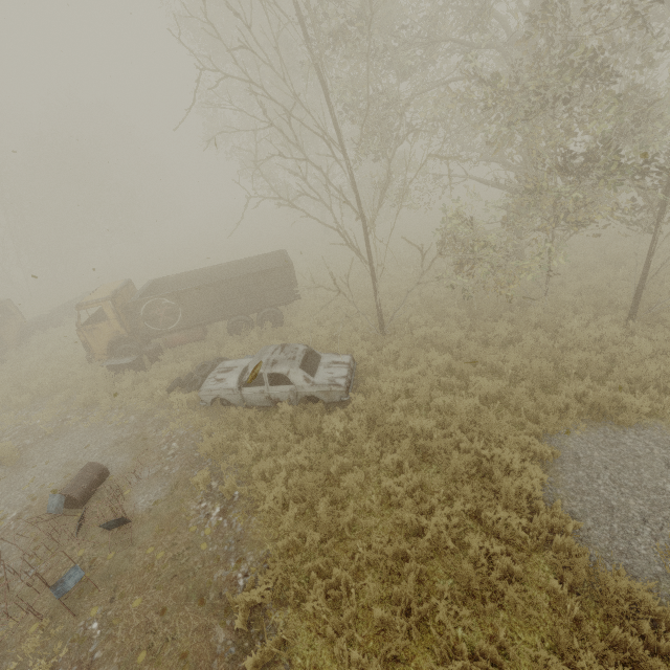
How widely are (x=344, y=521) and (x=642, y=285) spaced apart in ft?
32.2

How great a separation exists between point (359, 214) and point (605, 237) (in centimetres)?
1340

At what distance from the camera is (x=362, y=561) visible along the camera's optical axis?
17.0 ft

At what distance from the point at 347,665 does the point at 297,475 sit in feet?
10.2

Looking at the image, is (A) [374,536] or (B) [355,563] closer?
(B) [355,563]

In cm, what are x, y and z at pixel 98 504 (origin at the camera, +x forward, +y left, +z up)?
(671, 473, -338)

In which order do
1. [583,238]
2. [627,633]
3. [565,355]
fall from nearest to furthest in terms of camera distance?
[627,633], [565,355], [583,238]

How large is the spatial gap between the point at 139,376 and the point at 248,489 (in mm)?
7217

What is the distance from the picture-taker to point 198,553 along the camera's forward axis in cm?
604

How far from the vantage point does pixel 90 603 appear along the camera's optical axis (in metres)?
5.61

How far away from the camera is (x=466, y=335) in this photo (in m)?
10.9

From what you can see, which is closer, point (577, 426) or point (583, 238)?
point (577, 426)

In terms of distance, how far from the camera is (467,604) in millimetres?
4707

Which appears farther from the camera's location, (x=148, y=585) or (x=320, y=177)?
(x=320, y=177)

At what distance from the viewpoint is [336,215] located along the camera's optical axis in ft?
105

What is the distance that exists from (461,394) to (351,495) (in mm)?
3751

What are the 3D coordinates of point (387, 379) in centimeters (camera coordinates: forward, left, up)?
(921, -145, -122)

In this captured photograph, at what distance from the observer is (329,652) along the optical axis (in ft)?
14.8

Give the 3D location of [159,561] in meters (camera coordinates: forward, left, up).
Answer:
(6.03, 3.16, -4.08)

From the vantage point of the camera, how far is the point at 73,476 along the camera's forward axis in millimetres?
8328

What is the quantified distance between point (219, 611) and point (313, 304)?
11197mm

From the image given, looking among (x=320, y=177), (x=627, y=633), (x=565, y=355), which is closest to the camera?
(x=627, y=633)
